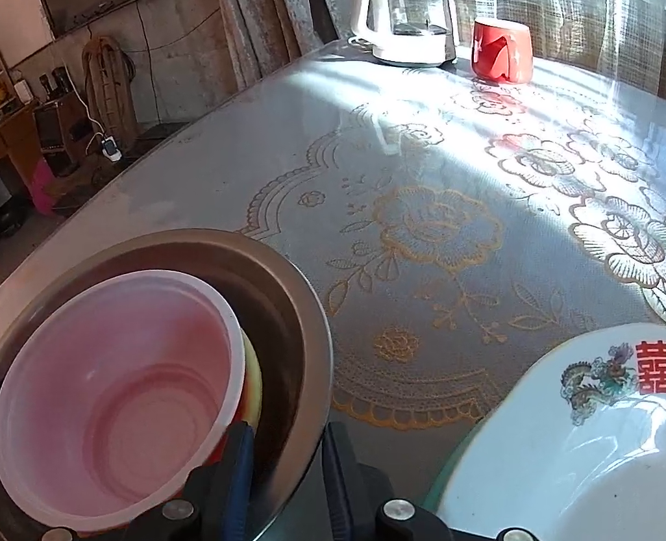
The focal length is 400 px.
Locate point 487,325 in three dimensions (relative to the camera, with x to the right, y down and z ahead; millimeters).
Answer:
(82, 27, 198)

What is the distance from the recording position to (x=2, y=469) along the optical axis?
0.096 meters

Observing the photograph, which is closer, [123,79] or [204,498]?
[204,498]

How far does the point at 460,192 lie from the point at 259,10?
3.453ft

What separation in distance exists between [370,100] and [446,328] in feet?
1.119

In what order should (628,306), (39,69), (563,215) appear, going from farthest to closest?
(39,69)
(563,215)
(628,306)

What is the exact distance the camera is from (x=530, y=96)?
449mm

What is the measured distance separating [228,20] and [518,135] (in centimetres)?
106.4

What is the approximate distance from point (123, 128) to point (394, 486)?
188.4 cm

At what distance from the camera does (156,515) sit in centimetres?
6.4

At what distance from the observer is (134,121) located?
5.226ft

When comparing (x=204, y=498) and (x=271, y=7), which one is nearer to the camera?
(x=204, y=498)

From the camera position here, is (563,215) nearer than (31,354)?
No

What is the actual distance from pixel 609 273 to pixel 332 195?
0.206m

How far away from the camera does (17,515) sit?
94 mm

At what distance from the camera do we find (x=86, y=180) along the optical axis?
4.639 ft

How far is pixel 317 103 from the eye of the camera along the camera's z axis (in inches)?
18.08

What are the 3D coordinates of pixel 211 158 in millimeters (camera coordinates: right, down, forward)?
(-120, -116, 382)

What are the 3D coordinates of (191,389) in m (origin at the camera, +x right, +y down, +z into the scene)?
(-0.062, 0.052, 0.163)

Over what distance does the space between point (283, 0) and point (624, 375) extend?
3.755 feet

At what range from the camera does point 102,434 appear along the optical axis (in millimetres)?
150

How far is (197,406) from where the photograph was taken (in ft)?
0.520

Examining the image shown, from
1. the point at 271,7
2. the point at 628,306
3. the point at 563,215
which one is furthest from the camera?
the point at 271,7
